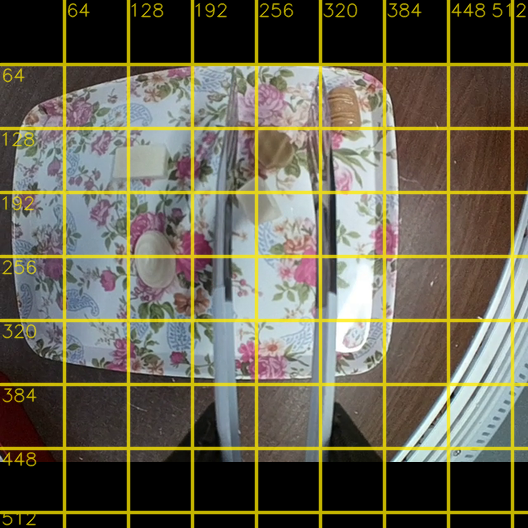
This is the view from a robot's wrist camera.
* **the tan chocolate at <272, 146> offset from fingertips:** Left: 0.1 centimetres, up: 9.2 centimetres and forward: 10.9 centimetres.
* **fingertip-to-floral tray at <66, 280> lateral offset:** Left: 16.3 centimetres.
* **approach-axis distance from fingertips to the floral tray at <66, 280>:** 9.5 centimetres.
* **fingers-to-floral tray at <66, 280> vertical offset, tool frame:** Up: 0.7 centimetres.
